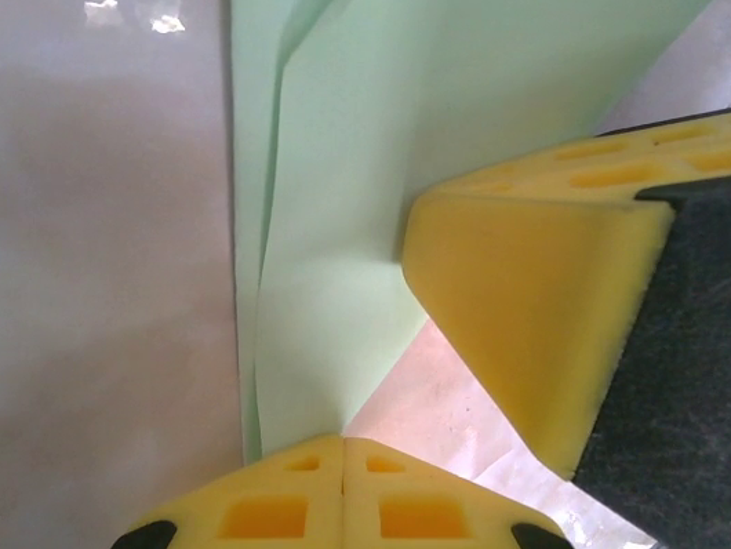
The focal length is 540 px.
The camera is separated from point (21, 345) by 6.0 cm.
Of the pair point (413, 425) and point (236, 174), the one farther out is point (413, 425).
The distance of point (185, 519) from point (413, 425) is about 5.7 cm.
